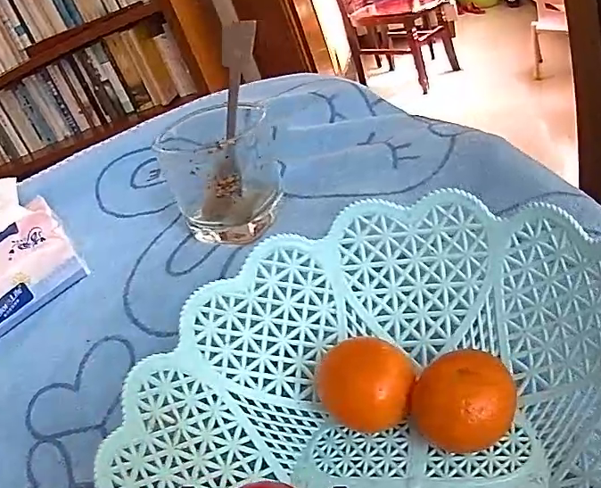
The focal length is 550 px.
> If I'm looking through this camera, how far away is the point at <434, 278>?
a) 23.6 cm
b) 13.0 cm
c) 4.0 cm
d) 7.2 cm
a
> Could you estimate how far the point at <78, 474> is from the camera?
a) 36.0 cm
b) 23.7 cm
b
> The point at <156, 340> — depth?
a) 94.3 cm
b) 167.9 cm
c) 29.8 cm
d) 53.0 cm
c
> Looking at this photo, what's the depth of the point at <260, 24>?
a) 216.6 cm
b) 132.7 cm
b
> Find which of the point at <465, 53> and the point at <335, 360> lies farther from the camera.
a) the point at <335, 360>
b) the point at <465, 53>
b
